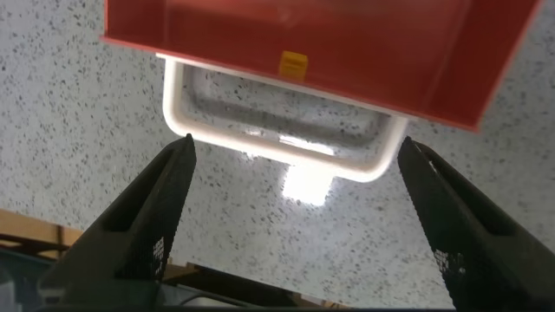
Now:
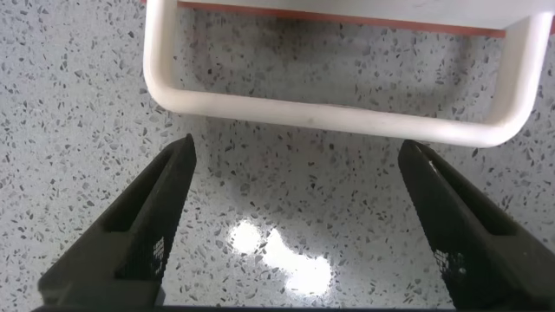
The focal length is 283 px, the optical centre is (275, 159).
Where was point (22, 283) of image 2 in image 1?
[81, 65]
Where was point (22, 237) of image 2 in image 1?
[78, 24]
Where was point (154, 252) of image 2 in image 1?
on the gripper
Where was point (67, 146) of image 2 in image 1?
out of view
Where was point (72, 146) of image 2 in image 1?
out of view
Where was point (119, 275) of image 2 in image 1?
on the gripper
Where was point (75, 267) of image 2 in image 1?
on the gripper
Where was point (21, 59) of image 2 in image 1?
out of view
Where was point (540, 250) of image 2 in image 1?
on the gripper
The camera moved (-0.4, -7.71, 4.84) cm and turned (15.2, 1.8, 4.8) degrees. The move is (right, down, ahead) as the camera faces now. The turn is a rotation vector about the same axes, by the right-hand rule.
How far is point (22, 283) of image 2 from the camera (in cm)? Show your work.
In image 1: (81, 65)
Lens distortion: small
Corrected for the turn = (81, 65) rotated by (-15.2, -1.8, -4.8) degrees = (72, 158)
Parallax in y = 158 - 283 = -125 px
Pixels from centre = 158 - 159 = -1 px
Depth = (focal length · move down - pixels from centre · move ahead) / parallax = (283 · (-7.71) - (-1) · 4.84) / (-125) = (-2181.93 - (-4.84)) / (-125) = -2177.09 / (-125) = 17.4 cm
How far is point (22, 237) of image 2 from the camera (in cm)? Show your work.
In image 1: (78, 24)
Lens distortion: small
Corrected for the turn = (78, 24) rotated by (-15.2, -1.8, -4.8) degrees = (73, 121)
Parallax in y = 121 - 237 = -116 px
Pixels from centre = 121 - 159 = -38 px
Depth = (focal length · move down - pixels from centre · move ahead) / parallax = (283 · (-7.71) - (-38) · 4.84) / (-116) = (-2181.93 - (-183.92)) / (-116) = -1998.01 / (-116) = 17.2 cm
